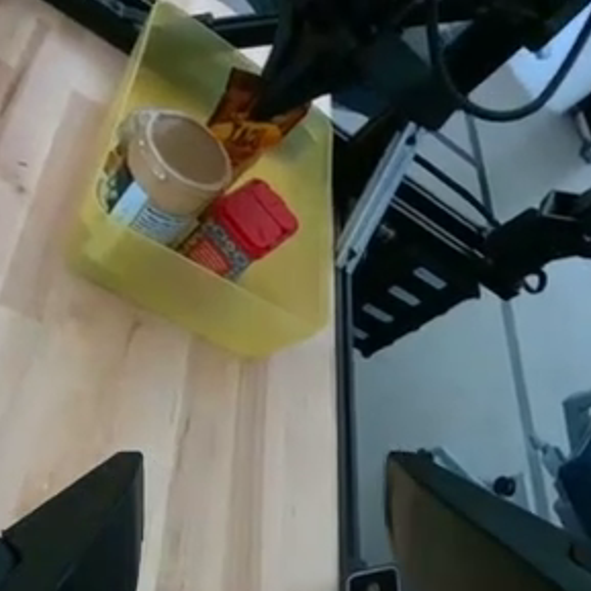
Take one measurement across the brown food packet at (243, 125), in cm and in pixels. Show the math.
Real span ≈ 5.2 cm
Edge pixels: (216, 110), (276, 144)
Span in the image = √((276 - 216)² + (144 - 110)²) = 69 px
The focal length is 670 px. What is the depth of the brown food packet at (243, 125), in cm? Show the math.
Depth = focal length · real span / span in the image = 670 · 5.2 / 69 = 50.5 cm
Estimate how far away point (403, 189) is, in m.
0.734
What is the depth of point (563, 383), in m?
2.739
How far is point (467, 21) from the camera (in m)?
0.546
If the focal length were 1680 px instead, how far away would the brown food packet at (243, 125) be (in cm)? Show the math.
Depth = focal length · real span / span in the image = 1680 · 5.2 / 69 = 126.6 cm
